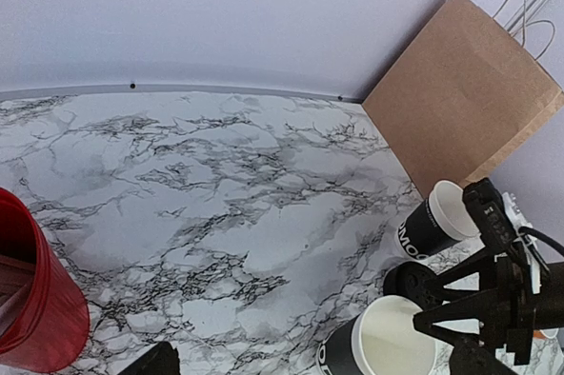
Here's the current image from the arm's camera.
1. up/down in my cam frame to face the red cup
Nudge it down.
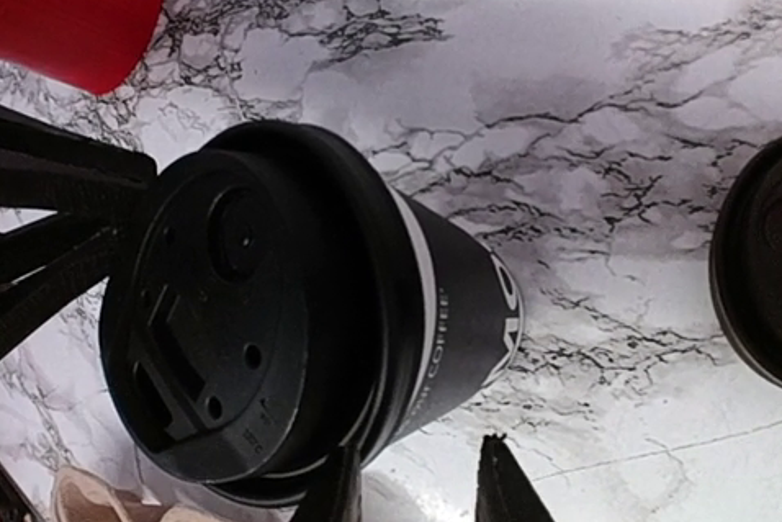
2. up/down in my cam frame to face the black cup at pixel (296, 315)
Nudge it up.
